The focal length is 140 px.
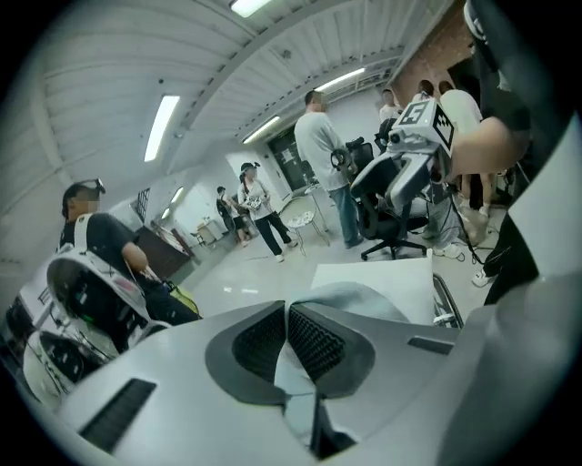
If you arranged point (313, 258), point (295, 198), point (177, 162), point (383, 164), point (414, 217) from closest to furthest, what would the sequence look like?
point (383, 164), point (414, 217), point (313, 258), point (177, 162), point (295, 198)

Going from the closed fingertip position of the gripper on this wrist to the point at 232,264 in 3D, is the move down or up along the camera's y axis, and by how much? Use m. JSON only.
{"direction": "down", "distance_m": 0.647}

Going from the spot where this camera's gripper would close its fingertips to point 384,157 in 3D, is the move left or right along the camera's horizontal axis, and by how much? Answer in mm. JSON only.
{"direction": "right", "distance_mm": 166}

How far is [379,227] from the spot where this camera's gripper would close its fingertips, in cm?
115.9

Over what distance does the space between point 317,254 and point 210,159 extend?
378.2 cm

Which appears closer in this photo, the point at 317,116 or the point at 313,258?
the point at 317,116

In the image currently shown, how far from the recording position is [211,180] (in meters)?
3.656

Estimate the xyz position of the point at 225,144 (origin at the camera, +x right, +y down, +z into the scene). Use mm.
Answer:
(-1715, -2451, 3187)

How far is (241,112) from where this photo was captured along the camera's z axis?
2361 mm

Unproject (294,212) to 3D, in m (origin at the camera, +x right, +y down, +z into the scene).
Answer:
(0.192, -0.612, 3.981)

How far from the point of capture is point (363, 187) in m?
0.227

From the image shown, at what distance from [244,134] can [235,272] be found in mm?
3645

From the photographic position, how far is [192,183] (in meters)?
3.880

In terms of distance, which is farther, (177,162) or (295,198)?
(295,198)

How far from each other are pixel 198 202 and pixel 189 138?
2550mm

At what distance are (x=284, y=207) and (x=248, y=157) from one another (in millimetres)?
2088

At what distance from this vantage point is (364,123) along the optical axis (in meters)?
3.223

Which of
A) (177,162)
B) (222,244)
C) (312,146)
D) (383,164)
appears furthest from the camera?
(222,244)

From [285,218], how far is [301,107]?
3.218m

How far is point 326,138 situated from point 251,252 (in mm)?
2618

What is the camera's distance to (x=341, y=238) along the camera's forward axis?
1.930 meters

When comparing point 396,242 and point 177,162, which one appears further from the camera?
point 177,162

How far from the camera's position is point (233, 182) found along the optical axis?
3.502m

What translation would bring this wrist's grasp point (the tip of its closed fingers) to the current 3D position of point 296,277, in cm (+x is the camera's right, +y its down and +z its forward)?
(11.1, 50.7, 159.1)

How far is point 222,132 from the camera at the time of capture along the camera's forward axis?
8.942 feet

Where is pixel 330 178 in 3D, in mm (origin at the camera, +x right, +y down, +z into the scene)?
(399, -507, 1192)

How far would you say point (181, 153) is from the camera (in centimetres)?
237.8
